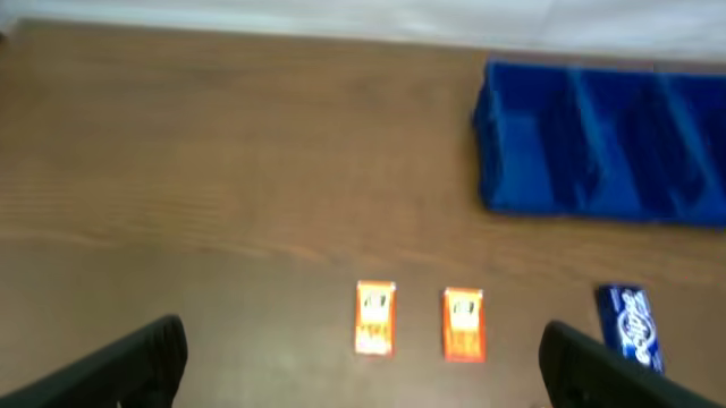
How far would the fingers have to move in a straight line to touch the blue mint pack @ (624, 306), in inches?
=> I estimate 14.0 inches.
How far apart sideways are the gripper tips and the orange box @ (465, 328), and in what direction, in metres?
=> It's 0.093 metres to the right.
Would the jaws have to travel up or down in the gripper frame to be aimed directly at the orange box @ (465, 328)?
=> It's down in the gripper's frame.
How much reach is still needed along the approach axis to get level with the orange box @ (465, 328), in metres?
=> 0.195 metres from the fingertips.
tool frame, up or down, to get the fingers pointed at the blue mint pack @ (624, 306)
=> The gripper should go down.
